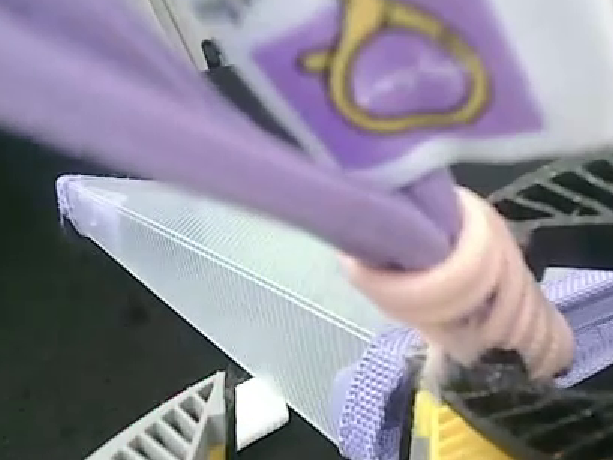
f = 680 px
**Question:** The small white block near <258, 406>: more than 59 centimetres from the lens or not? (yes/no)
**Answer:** No

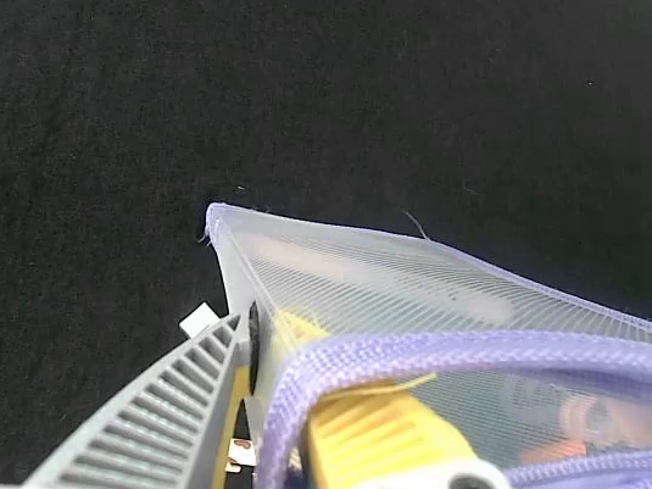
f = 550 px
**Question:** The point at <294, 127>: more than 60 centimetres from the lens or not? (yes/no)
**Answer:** No

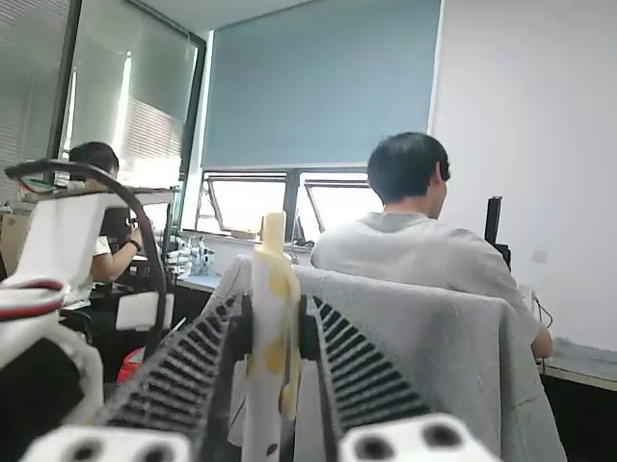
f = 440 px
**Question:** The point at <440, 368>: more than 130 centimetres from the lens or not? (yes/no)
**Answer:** No

